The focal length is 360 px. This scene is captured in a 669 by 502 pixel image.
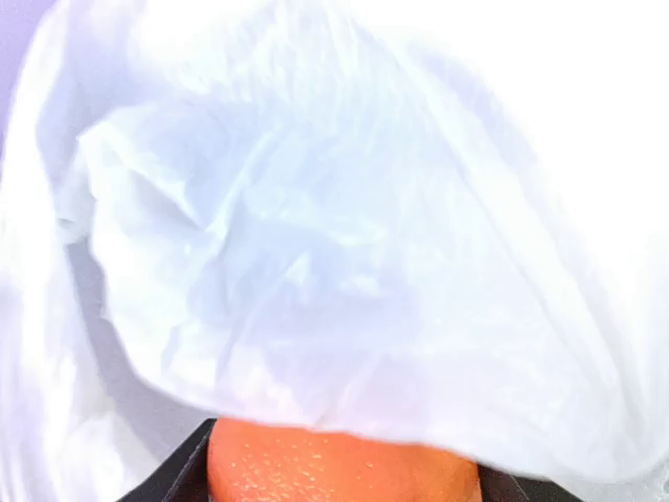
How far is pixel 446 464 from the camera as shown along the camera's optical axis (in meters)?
0.061

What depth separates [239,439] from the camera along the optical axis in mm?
62

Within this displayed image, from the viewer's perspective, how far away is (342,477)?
0.051 m

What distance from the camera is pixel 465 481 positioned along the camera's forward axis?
0.059 metres

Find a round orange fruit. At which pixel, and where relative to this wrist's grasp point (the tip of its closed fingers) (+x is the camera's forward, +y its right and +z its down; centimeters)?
[335,465], offset (-3.9, -0.2, -1.8)

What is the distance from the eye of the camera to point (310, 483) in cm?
5.2

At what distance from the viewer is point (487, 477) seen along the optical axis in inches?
2.33
